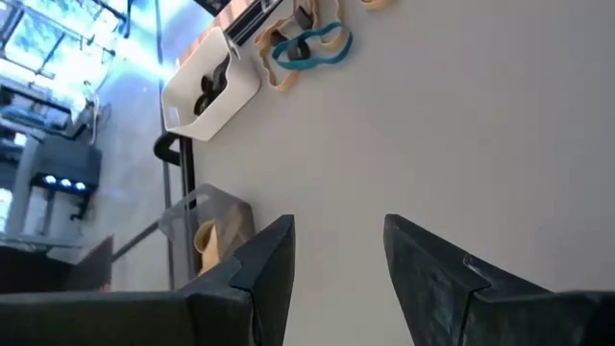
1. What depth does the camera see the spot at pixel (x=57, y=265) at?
The camera is 2.729 meters from the spot at pixel (x=57, y=265).
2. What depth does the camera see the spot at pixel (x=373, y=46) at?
The camera is 0.454 meters from the spot at pixel (x=373, y=46).
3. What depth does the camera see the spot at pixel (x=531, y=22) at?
The camera is 0.333 meters from the spot at pixel (x=531, y=22).
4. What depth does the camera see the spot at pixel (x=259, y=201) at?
The camera is 0.502 meters from the spot at pixel (x=259, y=201).
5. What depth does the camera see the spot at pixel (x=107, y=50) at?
The camera is 3.802 meters from the spot at pixel (x=107, y=50).
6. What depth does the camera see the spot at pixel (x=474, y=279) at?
The camera is 0.062 meters from the spot at pixel (x=474, y=279).
